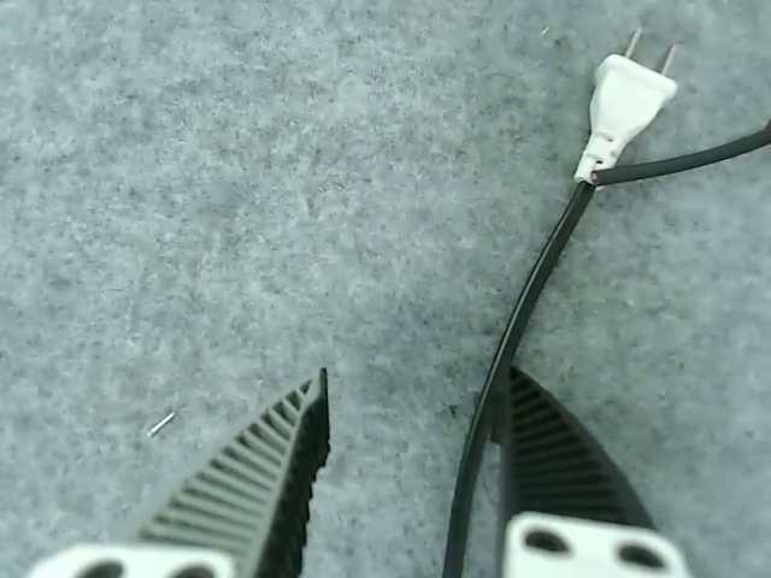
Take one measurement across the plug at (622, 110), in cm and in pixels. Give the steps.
Actual span ≈ 2.0 cm
Endpoints: (595, 87), (643, 128)
Span in the image = √((643 - 595)² + (128 - 87)²) = 63 px
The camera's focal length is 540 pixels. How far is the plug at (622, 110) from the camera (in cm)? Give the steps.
Distance = focal length · actual span / span in the image = 540 · 2.0 / 63 = 17.1 cm
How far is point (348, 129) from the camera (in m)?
0.175
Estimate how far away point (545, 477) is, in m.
0.087
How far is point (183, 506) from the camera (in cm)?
8.8
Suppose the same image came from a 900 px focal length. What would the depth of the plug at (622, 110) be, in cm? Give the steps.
Distance = focal length · actual span / span in the image = 900 · 2.0 / 63 = 28.6 cm
